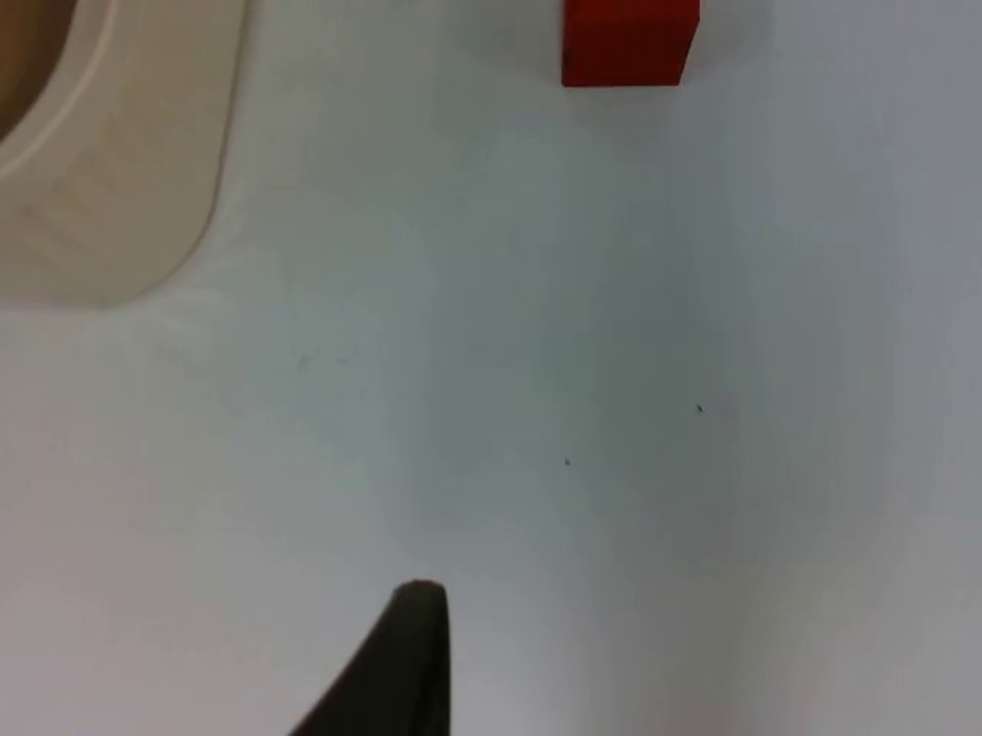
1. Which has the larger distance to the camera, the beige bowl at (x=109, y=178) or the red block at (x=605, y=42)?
The red block
